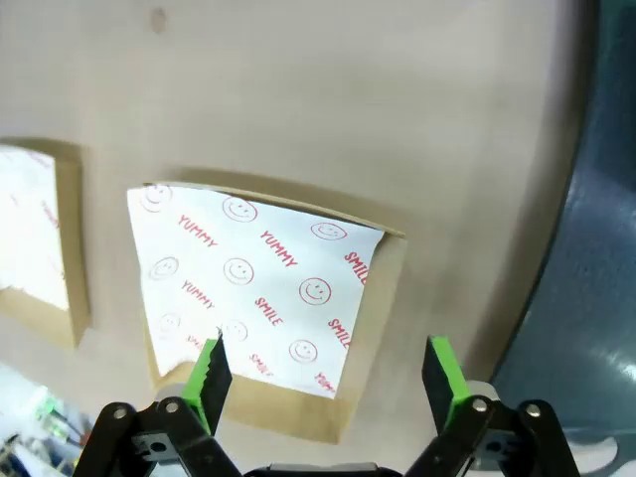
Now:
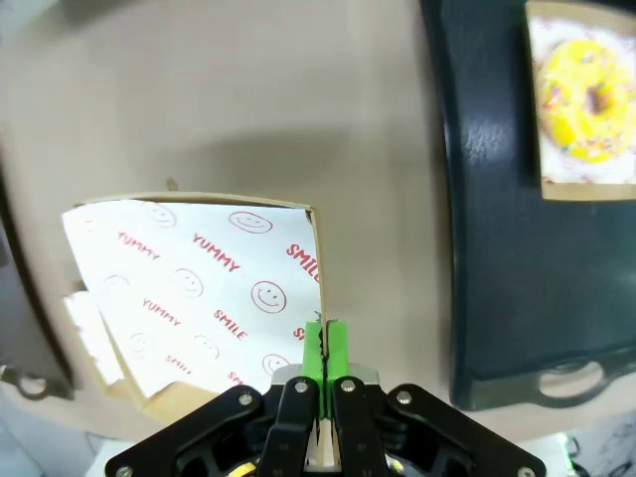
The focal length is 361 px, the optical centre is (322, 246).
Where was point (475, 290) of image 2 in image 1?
[542, 309]
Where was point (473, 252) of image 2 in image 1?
[561, 253]
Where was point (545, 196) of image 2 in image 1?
out of view
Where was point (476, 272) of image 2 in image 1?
[553, 284]
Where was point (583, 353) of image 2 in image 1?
[607, 426]
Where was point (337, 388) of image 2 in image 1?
on the gripper
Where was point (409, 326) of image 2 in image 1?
[433, 334]
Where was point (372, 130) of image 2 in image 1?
[486, 23]
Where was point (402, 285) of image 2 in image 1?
[449, 269]
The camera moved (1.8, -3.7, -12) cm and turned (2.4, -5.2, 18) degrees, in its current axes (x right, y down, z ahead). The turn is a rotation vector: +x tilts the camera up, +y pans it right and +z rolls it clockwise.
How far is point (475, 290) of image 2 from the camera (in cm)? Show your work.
Match in image 1: (542, 309)
Lens distortion: too large to triangulate
Estimated depth ≈ 28.6 cm
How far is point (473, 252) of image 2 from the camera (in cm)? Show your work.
Match in image 1: (561, 253)
Lens distortion: too large to triangulate
Estimated depth ≈ 27.5 cm
